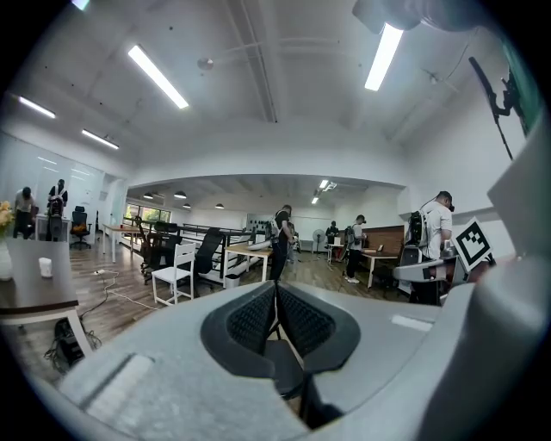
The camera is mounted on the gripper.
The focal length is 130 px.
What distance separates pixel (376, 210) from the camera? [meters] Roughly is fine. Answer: I'd say 3.44 meters.
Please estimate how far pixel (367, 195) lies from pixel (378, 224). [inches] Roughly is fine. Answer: That's roughly 46 inches.
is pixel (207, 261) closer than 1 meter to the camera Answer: nope
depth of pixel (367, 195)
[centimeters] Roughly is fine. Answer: 397 centimeters, roughly.
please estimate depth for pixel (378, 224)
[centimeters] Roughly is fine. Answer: It's 333 centimeters away.
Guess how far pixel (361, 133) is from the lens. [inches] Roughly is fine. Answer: 87 inches from the camera.
